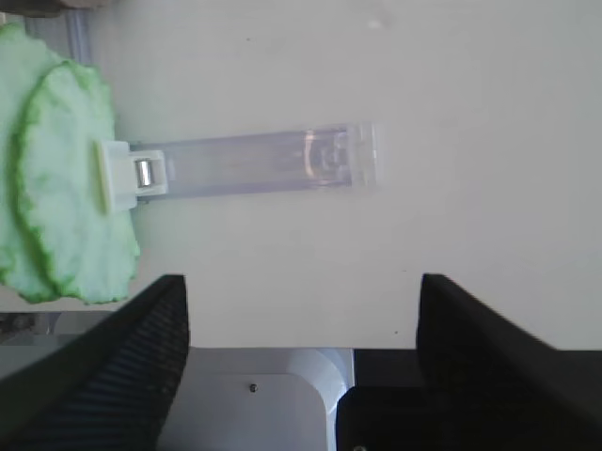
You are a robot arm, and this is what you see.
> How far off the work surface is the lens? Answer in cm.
~26.7 centimeters
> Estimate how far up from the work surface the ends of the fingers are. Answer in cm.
~15.0 centimeters
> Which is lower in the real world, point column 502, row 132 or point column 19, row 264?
point column 502, row 132
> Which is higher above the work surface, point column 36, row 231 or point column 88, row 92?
point column 36, row 231
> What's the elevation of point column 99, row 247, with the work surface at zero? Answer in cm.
~6.0 centimeters
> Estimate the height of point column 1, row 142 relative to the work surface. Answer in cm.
~10.6 centimeters
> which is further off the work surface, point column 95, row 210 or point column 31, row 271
point column 31, row 271
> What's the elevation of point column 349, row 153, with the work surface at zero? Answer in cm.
~0.0 centimeters
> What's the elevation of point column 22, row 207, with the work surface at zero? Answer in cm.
~10.7 centimeters
